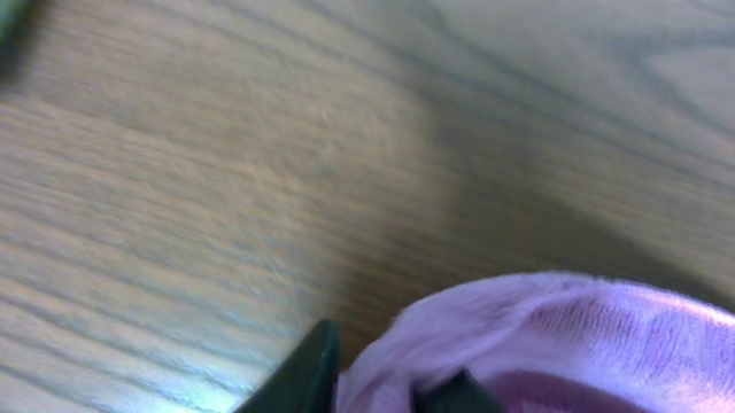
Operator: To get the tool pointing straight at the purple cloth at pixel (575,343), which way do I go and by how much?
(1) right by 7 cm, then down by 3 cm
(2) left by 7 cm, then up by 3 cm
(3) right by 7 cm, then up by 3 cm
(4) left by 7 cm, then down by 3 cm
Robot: (1) right by 7 cm, then down by 3 cm
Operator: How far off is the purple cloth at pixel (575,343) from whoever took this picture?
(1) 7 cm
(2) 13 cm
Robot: (2) 13 cm
